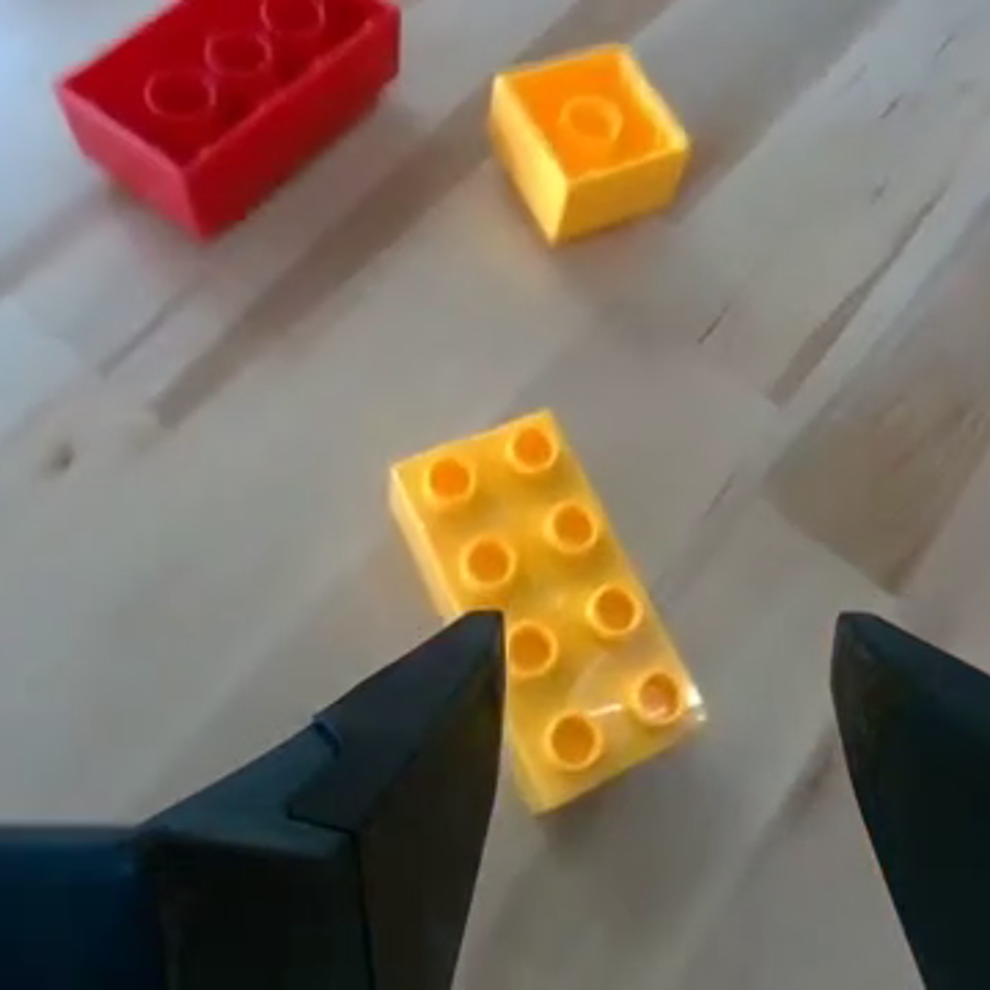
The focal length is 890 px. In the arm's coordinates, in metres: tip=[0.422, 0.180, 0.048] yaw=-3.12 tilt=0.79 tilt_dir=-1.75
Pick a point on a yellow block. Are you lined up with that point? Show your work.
Yellow block: pixel (551, 606)
Going straight down, the gripper lands at: (615, 723)
Offset right in the picture ≈ -0.012 m
Offset up in the picture ≈ 0.019 m
Picture right, in the arm's axes = (cos(yaw), sin(yaw)) = (cos(-3.12), sin(-3.12)) = (-1.000, -0.022)
Picture up, in the arm's axes = (-sin(yaw), cos(yaw)) = (0.022, -1.000)
Move = offset right × picture right + offset up × picture up = -0.012 × (-1.000, -0.022) + 0.019 × (0.022, -1.000) = (0.012, -0.019) m
Target = tip + move = (0.422, 0.180) + (0.012, -0.019) = (0.434, 0.161) m
Length of the move = √(0.012² + (-0.019)²) = 0.022 m
Lined up (within 0.02 m)? 0.022 ≥ 0.02, so no
